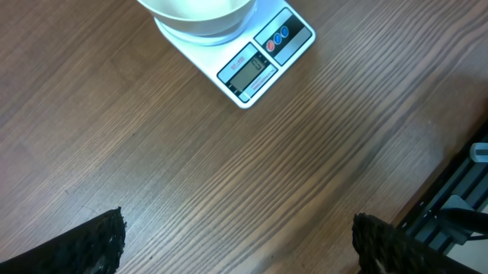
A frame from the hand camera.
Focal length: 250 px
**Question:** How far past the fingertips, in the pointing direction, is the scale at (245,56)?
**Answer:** 27.5 cm

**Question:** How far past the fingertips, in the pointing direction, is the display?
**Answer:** 26.8 cm

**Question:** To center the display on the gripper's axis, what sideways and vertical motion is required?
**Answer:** right: 1.2 cm, up: 0.9 cm

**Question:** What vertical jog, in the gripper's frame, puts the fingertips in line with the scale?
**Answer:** up: 2.4 cm

